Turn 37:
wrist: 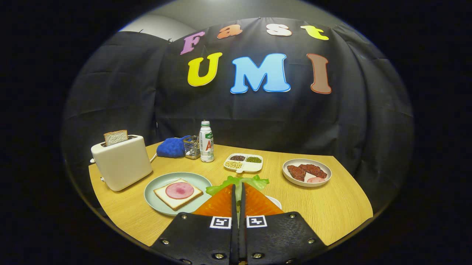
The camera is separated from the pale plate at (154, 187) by twenty-seven centimetres.
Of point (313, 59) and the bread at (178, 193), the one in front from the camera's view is the bread at (178, 193).
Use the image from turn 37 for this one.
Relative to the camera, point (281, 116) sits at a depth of sixty-four centimetres.
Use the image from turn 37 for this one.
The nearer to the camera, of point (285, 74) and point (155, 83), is point (285, 74).
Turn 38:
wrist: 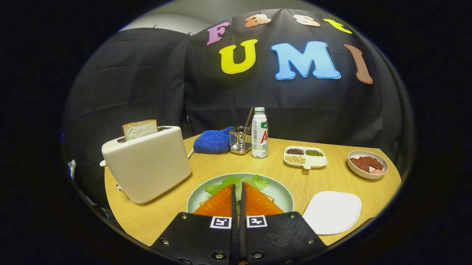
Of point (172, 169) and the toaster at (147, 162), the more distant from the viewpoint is point (172, 169).
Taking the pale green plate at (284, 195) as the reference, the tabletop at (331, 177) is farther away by five centimetres.
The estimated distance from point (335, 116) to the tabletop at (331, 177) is thirty-eight centimetres.
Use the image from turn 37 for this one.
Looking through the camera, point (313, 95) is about fifty-five centimetres away.
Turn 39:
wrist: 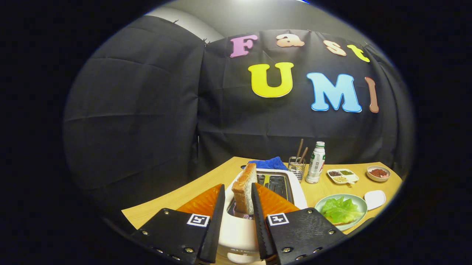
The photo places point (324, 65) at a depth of fifty centimetres.
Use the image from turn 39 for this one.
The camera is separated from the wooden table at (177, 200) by thirty-one centimetres.
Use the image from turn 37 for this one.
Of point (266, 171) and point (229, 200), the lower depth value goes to point (229, 200).
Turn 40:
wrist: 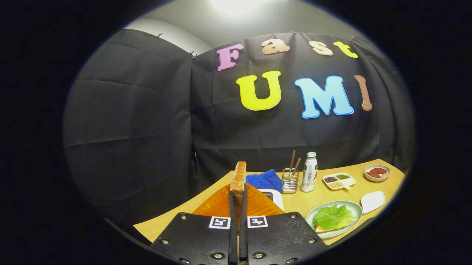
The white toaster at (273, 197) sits twenty-two centimetres from the camera.
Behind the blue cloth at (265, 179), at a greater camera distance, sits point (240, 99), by twenty-eight centimetres.
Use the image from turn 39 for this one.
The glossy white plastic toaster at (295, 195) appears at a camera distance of fifteen centimetres.
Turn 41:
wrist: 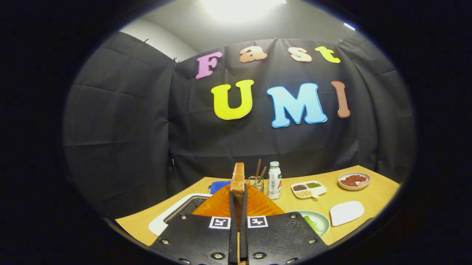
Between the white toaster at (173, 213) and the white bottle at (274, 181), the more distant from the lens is the white bottle.
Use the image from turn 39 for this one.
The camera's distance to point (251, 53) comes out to seventy-two centimetres.
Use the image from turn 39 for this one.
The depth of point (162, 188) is sixty-five centimetres.
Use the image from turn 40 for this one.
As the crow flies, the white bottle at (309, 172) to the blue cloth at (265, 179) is twenty centimetres.
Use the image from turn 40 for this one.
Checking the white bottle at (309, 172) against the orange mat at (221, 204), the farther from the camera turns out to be the white bottle.
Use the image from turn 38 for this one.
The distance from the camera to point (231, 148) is fifty-one centimetres.
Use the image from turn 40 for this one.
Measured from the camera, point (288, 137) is sixty-nine centimetres away.
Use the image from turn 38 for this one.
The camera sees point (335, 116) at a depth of forty-seven centimetres.
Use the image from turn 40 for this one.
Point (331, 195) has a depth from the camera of thirty-five centimetres.
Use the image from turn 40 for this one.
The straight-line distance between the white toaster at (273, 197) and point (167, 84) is one hundred four centimetres.
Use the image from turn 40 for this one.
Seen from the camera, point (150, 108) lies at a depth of sixty-three centimetres.
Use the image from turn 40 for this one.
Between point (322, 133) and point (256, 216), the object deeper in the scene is point (322, 133).
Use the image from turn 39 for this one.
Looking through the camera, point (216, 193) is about eleven centimetres away.
